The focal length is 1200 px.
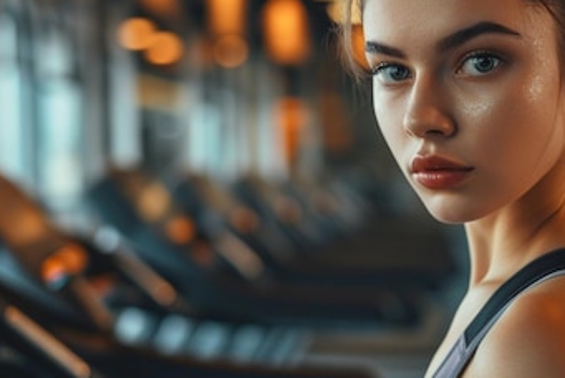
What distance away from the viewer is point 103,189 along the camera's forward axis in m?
4.22

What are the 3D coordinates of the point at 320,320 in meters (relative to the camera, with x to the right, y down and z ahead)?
(0.13, 0.44, 4.06)

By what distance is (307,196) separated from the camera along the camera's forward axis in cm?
980

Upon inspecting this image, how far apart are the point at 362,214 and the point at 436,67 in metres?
11.2

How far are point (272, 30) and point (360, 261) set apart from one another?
19.6 feet

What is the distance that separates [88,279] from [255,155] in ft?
31.4

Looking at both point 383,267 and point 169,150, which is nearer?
point 383,267

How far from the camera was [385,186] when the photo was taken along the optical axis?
1666 centimetres

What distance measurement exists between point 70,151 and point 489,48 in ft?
21.5

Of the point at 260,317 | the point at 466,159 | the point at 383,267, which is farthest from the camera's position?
the point at 383,267

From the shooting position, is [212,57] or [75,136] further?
[212,57]

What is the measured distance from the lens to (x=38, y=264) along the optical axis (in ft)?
8.44

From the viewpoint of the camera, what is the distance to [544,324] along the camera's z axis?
0.78 m

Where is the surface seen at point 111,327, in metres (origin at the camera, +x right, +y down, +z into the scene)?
(-0.36, 0.29, 2.55)

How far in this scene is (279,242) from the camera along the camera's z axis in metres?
7.03

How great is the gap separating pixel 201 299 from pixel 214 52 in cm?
703

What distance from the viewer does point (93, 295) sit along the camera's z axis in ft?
8.55

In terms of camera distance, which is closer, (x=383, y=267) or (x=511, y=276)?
(x=511, y=276)

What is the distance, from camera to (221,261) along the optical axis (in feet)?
15.4

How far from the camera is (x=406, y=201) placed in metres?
17.1

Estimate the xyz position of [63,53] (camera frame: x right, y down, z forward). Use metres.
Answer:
(-1.26, -0.78, 7.07)

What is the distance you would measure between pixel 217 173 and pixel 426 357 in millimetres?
5306

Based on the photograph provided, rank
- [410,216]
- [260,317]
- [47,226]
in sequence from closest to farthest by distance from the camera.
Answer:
1. [47,226]
2. [260,317]
3. [410,216]
